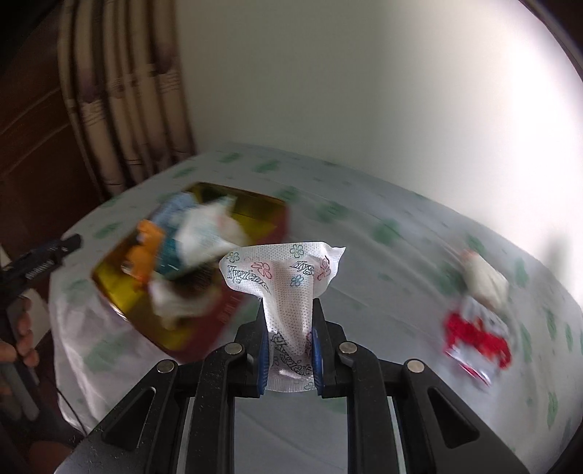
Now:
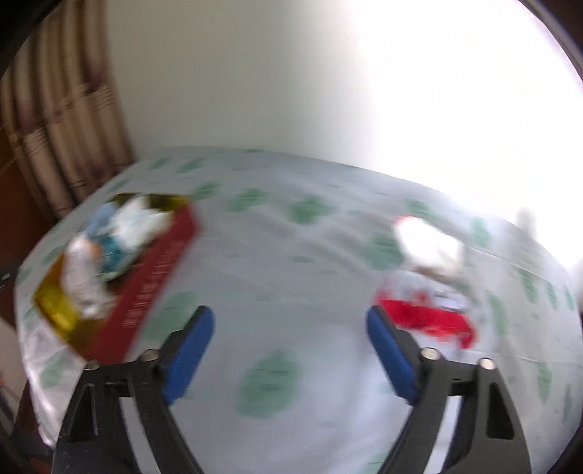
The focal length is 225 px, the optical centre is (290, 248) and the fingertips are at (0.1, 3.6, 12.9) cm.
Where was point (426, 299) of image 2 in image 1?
[483, 325]
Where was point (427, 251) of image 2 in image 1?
[487, 285]
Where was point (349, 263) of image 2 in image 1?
[425, 286]
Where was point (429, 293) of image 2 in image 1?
[485, 320]
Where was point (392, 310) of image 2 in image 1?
[459, 331]
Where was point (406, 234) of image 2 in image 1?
[472, 267]
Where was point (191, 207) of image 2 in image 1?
[286, 211]
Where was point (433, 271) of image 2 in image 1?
[489, 302]
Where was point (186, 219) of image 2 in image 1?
[281, 222]
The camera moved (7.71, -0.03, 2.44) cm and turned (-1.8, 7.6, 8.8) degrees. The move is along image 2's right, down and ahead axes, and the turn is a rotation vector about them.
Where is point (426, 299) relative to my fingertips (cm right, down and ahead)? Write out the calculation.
Match in image 1: (483, 325)
Lens distortion: too large to triangulate
Depth: about 18.2 cm
Right of the camera: about 13.0 cm
Down from the camera: about 4.9 cm
Offset = (right, down, depth) - fingertips = (13.0, 4.9, 18.2) - (0.1, 3.6, 12.9) = (12.9, 1.3, 5.3) cm
Between the fingers? no
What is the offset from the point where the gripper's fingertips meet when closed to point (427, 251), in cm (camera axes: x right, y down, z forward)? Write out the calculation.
Match in image 1: (487, 285)
Lens distortion: too large to triangulate
Depth: about 21.2 cm
Right of the camera: about 15.0 cm
Down from the camera: about 0.4 cm
Offset = (right, down, depth) - fingertips = (15.0, 0.4, 21.2) - (0.1, 3.6, 12.9) = (14.9, -3.2, 8.3) cm
Between the fingers? no
